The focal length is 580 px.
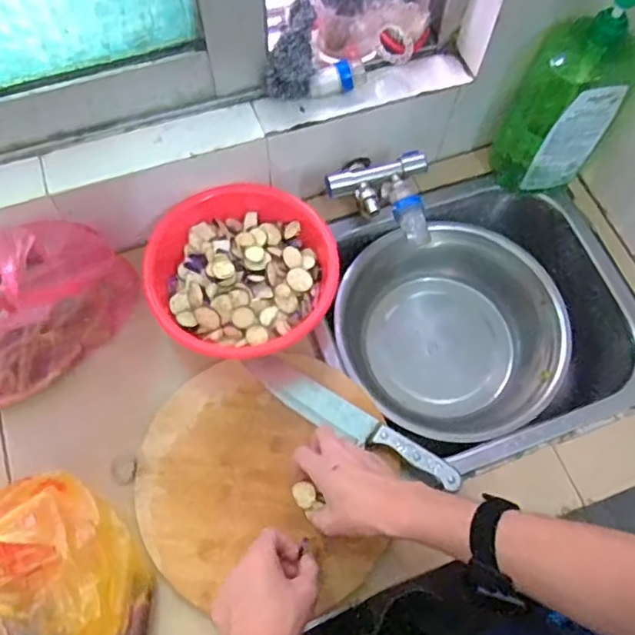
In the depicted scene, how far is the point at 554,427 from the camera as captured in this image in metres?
0.707

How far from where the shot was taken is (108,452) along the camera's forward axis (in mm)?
755

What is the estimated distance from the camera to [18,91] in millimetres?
603

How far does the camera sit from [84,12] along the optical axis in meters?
0.562

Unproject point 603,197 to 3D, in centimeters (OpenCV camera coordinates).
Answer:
(39.7, -16.7, 80.9)

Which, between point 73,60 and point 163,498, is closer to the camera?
point 73,60

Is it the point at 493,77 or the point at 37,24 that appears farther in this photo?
the point at 493,77

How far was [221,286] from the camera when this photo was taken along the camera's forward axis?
0.675 m

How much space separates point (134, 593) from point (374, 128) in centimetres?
61.0

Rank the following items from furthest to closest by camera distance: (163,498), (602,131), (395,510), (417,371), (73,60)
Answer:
(417,371), (602,131), (163,498), (73,60), (395,510)

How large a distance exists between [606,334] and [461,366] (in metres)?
0.197

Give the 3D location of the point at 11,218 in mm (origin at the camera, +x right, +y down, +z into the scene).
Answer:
(-343, -111, 654)

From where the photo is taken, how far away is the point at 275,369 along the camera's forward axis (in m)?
0.707

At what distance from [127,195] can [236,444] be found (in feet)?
1.078

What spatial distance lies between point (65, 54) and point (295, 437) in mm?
480

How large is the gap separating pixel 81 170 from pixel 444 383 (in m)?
0.560

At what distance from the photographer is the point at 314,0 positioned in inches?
26.13

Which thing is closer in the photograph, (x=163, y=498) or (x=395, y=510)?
(x=395, y=510)

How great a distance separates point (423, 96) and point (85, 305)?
0.484 meters

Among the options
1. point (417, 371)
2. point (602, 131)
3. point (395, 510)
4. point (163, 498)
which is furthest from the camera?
point (417, 371)

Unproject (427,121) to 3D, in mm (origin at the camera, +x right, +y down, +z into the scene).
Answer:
(145, -260, 773)

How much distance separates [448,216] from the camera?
35.13 inches

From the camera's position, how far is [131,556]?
597mm
